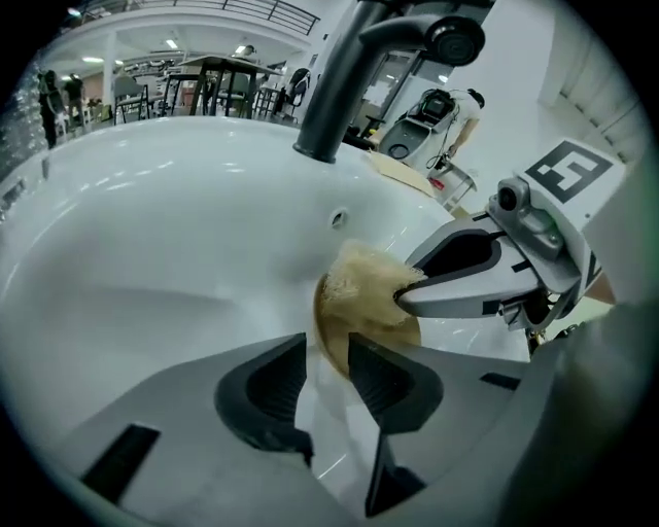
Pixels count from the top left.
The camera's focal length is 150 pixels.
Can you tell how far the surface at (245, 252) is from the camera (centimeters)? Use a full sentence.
Looking through the camera, the surface at (245, 252) is about 10.5 centimeters away.
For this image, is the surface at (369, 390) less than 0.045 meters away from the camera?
No.
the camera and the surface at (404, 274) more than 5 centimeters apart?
Yes.
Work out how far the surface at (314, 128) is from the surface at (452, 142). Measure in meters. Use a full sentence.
Measured in 3D, the distance from the surface at (314, 128) to the surface at (452, 142) is 1.530 meters.
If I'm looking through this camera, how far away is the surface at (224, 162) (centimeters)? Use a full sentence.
The camera is separated from the surface at (224, 162) by 8.6 centimeters.
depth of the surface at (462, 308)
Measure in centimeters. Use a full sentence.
The surface at (462, 308) is at a depth of 8.1 centimeters.
